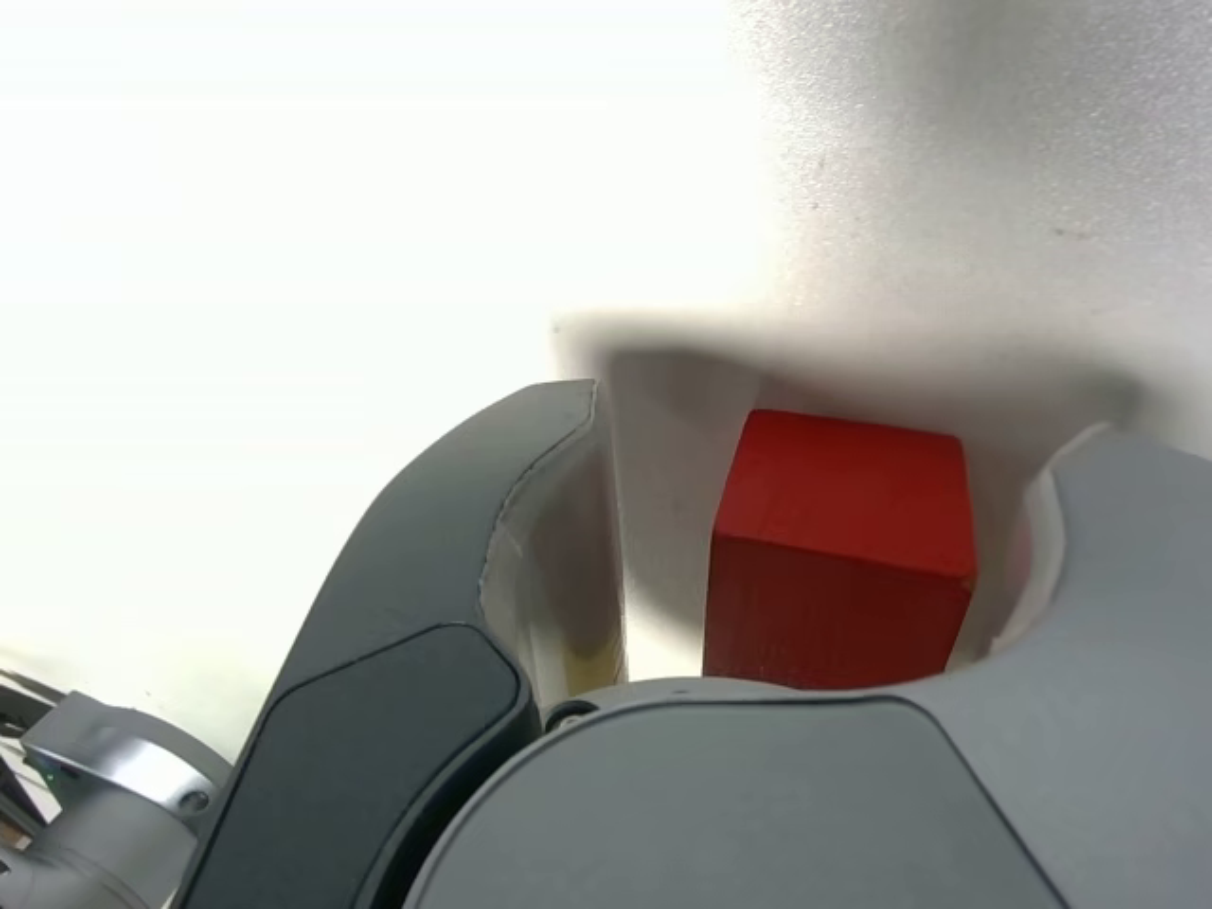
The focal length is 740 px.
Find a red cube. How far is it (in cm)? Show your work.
Position in the image: (843, 553)
Edge pixels: (712, 538), (974, 575)
Size in pixels = √((974 - 712)² + (575 - 538)²) = 265 px
Actual size ≈ 3.9 cm
Distance = focal length · actual size / size in pixels = 740 · 3.9 / 265 = 10.9 cm
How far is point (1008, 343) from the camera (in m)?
0.125
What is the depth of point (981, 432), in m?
0.135
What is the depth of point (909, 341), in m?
0.131
